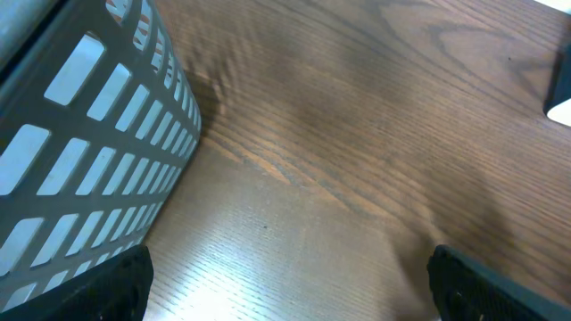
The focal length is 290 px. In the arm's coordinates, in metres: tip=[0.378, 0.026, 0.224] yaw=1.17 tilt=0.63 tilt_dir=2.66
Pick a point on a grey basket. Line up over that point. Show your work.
Grey basket: at (100, 115)
Spot straight below the gripper: (274, 227)
Error right in the picture ≈ -0.079 m
Error up in the picture ≈ 0.058 m
Picture right, in the arm's axes = (cos(yaw), sin(yaw)) = (cos(1.17), sin(1.17)) = (0.390, 0.921)
Picture up, in the arm's axes = (-sin(yaw), cos(yaw)) = (-0.921, 0.390)
Move = error right × picture right + error up × picture up = -0.079 × (0.390, 0.921) + 0.058 × (-0.921, 0.390) = (-0.084, -0.050) m
Target = tip + move = (0.378, 0.026) + (-0.084, -0.050) = (0.294, -0.024) m
Length of the move = √((-0.084)² + (-0.050)²) = 0.098 m
Lined up before the move (within 0.02 m)? 0.098 ≥ 0.02, so no
